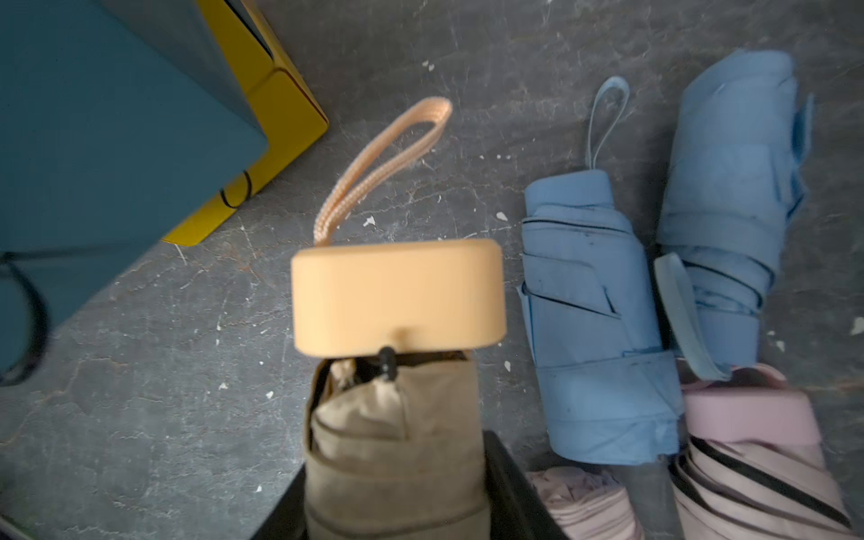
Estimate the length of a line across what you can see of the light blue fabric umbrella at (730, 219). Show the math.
Physical size ≈ 16.4 cm
Endpoints: (701, 378), (761, 52)
Apparent size = √((761 − 701)² + (378 − 52)²) = 331 px
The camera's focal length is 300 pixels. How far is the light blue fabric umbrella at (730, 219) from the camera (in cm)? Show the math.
Depth = focal length × physical size ÷ apparent size = 300 × 16.4 ÷ 331 = 14.9 cm
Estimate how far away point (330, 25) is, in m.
0.309
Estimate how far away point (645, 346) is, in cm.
17.0
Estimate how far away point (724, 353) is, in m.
0.150
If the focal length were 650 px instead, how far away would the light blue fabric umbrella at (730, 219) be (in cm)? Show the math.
Depth = focal length × physical size ÷ apparent size = 650 × 16.4 ÷ 331 = 32.2 cm
